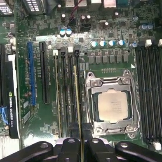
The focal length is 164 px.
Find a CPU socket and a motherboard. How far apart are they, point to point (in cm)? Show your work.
CPU socket: pixel (111, 106), depth ≈ 23.7 cm
Motherboard: pixel (103, 28), depth ≈ 24.9 cm
Gap across the image ≈ 11.6 cm
Depth gap = 24.9 - 23.7 = 1.2 cm
Total distance = √(gap across the image² + depth gap²) = √(11.6² + 1.2²) = 11.7 cm
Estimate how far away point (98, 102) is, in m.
0.237
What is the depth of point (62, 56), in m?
0.235
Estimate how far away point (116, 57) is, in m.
0.244
